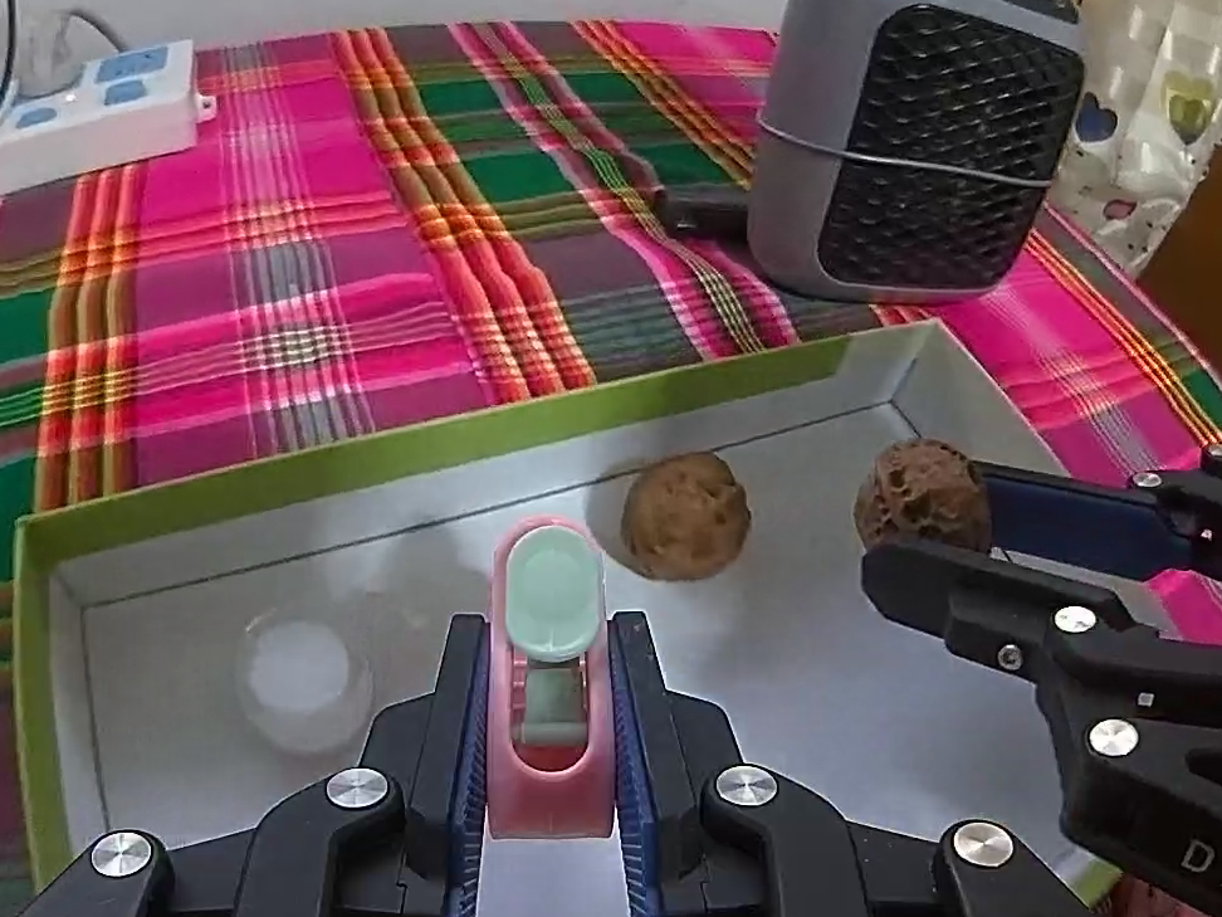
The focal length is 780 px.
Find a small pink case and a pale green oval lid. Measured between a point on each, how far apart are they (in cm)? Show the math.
Small pink case: at (548, 791), depth: about 9.8 cm
Pale green oval lid: at (548, 570), depth: about 11.6 cm
Gap in the image plane: about 2.8 cm
Depth gap = 11.6 - 9.8 = 1.8 cm
Distance = sqrt(gap in the image plane^2 + depth gap^2) = sqrt(2.8^2 + 1.8^2) = 3.3 cm
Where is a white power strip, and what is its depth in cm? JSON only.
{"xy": [130, 110], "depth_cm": 26.2}
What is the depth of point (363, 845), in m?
0.07
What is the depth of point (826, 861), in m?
0.06
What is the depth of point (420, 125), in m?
0.31
